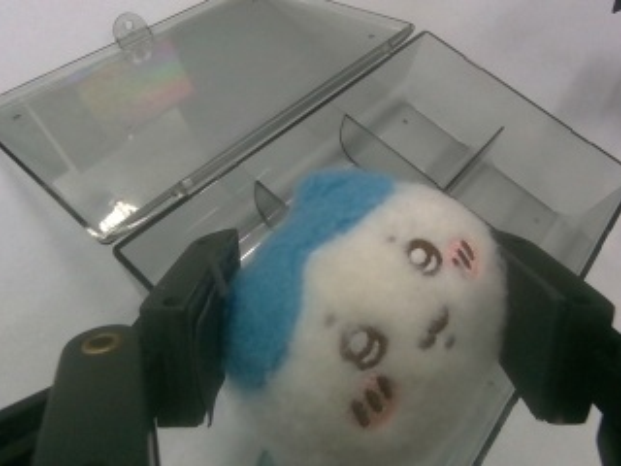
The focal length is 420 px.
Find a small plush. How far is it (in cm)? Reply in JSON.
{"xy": [365, 305], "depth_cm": 6.7}
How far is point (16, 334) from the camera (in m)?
0.152
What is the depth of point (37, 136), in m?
0.193
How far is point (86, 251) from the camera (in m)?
0.171
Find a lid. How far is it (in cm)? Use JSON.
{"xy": [132, 125], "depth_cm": 20.6}
